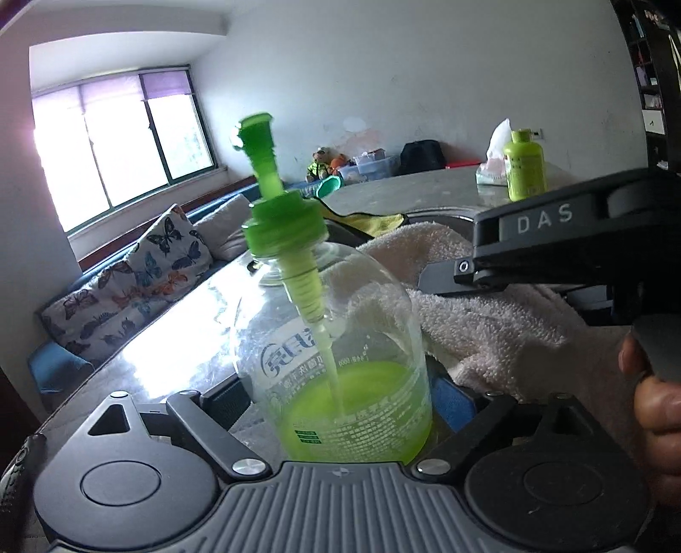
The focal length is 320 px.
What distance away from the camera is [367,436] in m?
0.108

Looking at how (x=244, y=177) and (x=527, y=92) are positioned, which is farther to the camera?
(x=244, y=177)

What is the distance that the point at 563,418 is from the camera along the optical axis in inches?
2.93

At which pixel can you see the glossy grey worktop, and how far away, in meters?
(179, 340), 0.349 meters

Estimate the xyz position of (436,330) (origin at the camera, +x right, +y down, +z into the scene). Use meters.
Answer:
(0.045, 0.015, 0.144)

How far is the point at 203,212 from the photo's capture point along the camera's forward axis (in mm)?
2139

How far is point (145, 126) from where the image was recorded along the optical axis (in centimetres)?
225.6

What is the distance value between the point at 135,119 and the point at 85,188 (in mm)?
862

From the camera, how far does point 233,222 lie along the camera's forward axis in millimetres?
2135

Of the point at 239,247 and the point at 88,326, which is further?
the point at 239,247

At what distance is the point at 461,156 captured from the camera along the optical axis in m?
2.132

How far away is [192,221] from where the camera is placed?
205.9 cm

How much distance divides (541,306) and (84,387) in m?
0.484

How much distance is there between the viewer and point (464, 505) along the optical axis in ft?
0.155

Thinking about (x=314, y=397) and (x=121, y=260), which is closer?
(x=314, y=397)

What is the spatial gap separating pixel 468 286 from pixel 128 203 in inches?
114.37

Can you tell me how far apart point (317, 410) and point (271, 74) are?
10.181 ft

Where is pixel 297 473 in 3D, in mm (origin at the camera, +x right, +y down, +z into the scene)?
(-9, 37, 58)
